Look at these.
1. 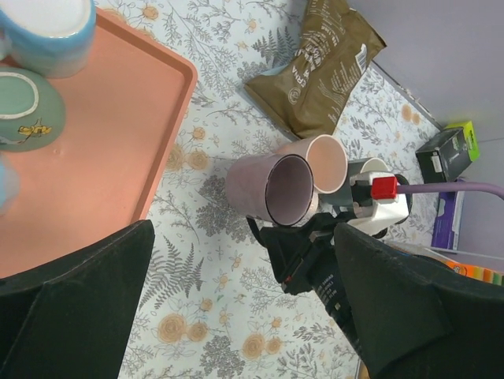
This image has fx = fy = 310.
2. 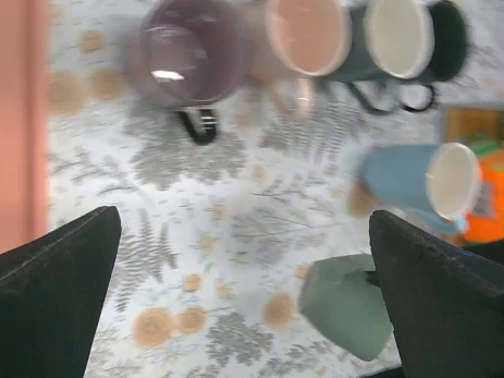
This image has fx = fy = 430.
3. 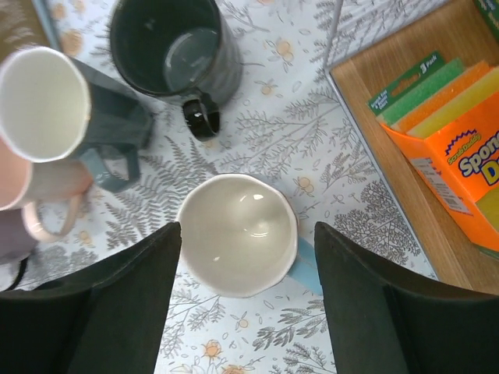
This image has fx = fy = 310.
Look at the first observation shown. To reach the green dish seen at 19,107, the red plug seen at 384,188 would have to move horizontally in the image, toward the left.
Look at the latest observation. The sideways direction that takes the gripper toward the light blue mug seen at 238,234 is left.
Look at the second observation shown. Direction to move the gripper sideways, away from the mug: left.
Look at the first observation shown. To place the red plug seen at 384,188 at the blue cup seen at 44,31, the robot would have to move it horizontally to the left in the image.
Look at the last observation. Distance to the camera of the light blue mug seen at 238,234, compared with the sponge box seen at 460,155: farther.
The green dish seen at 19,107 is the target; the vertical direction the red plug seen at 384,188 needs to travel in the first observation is up.
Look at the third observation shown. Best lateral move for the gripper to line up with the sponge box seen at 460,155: right.
